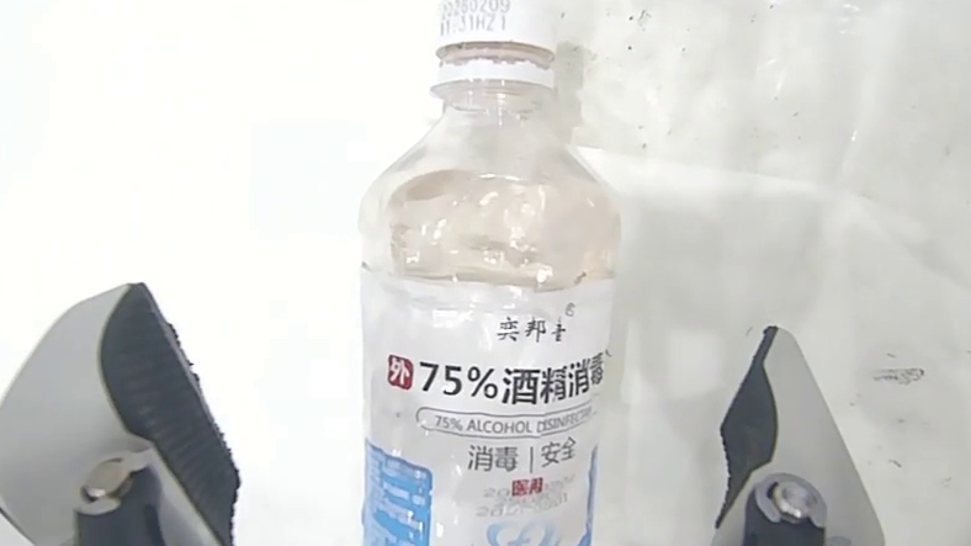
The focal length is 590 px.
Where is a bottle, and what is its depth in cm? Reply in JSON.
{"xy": [488, 233], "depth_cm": 12.4}
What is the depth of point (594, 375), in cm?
13.8
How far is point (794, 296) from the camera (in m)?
0.166
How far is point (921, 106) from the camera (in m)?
0.148
